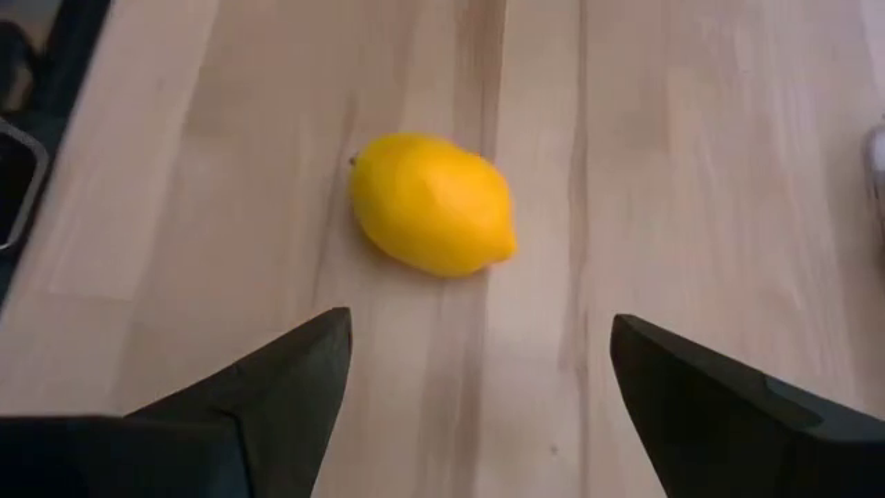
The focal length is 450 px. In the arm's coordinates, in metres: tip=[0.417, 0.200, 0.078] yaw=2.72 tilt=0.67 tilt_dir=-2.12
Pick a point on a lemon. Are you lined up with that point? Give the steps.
Lemon: pixel (429, 191)
Going straight down, the gripper lands at: (450, 354)
Offset right in the picture ≈ -0.013 m
Offset up in the picture ≈ 0.050 m
Picture right, in the arm's axes = (cos(yaw), sin(yaw)) = (cos(2.72), sin(2.72)) = (-0.912, 0.409)
Picture up, in the arm's axes = (-sin(yaw), cos(yaw)) = (-0.409, -0.912)
Move = offset right × picture right + offset up × picture up = -0.013 × (-0.912, 0.409) + 0.050 × (-0.409, -0.912) = (-0.009, -0.051) m
New position = tip + move = (0.417, 0.200) + (-0.009, -0.051) = (0.408, 0.149) m
Length of the move = √((-0.009)² + (-0.051)²) = 0.052 m
Lined up (within 0.02 m)? 0.052 ≥ 0.02, so no
